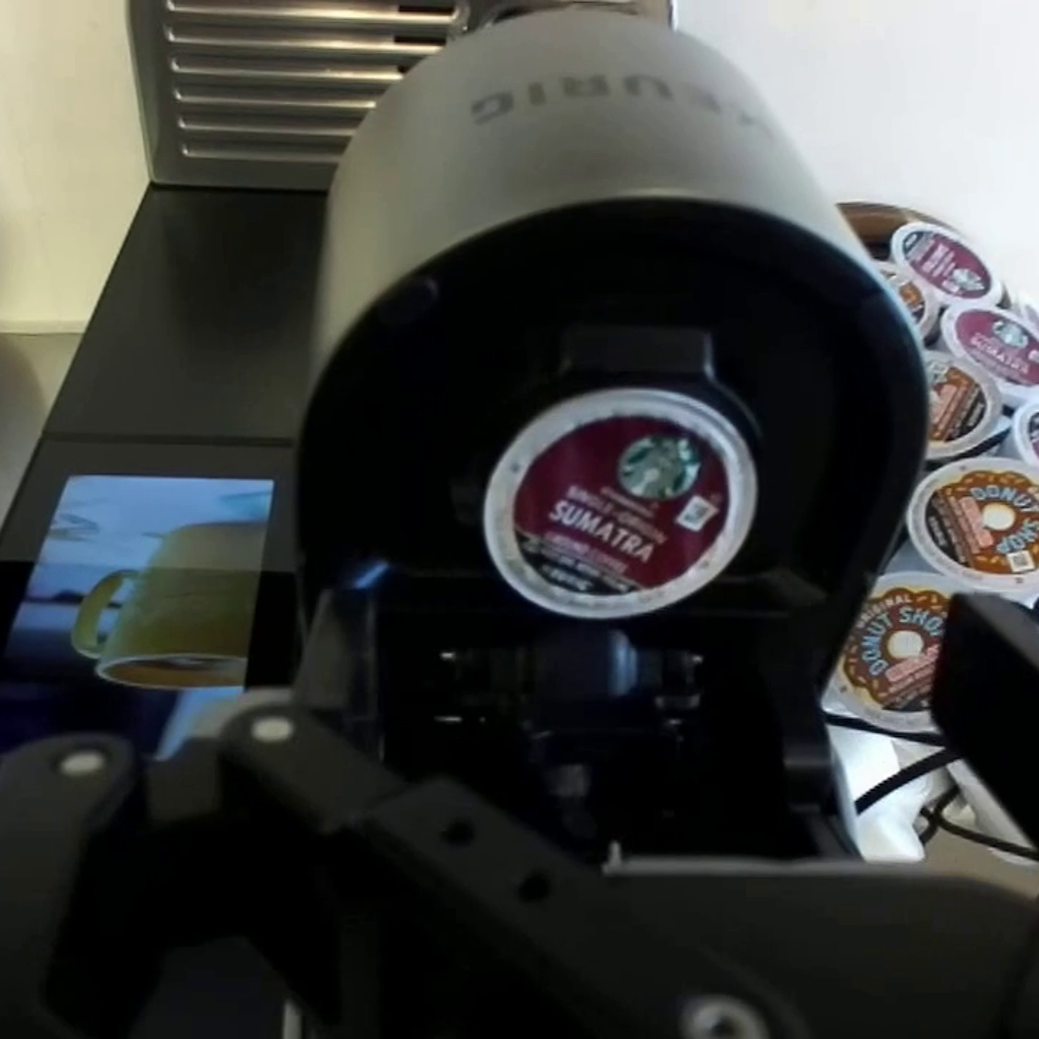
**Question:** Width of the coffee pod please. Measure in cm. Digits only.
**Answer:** 5.1

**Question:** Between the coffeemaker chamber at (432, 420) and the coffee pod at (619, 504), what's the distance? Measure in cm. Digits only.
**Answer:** 3.8

